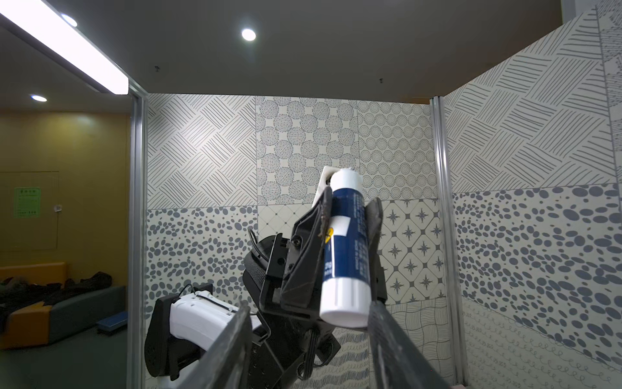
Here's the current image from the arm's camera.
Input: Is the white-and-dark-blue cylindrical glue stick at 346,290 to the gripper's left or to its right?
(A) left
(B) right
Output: (B) right
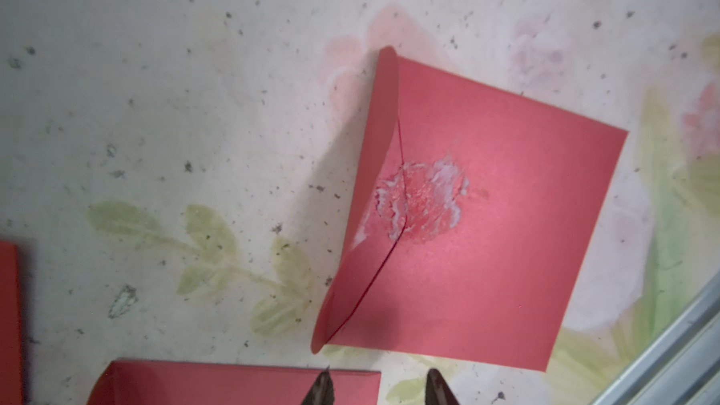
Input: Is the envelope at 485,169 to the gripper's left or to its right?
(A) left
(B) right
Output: (B) right
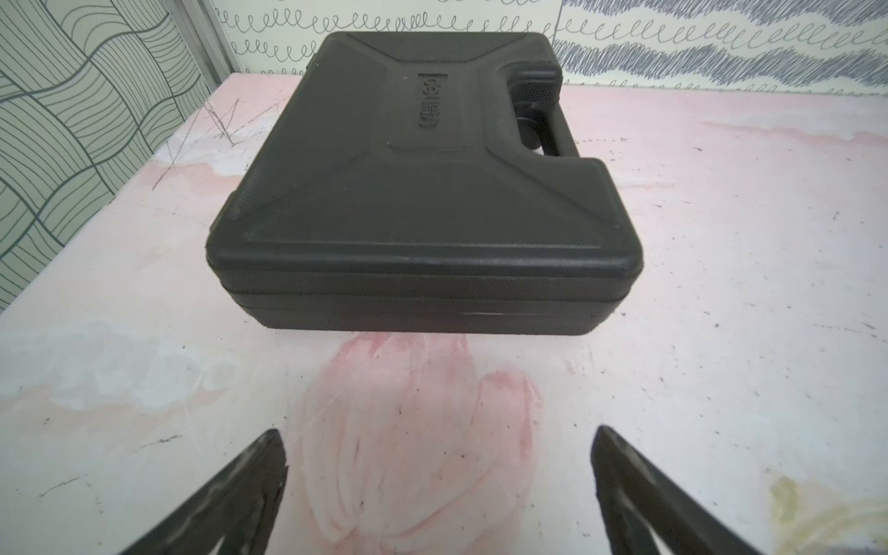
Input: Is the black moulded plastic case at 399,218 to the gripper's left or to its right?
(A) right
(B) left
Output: (B) left
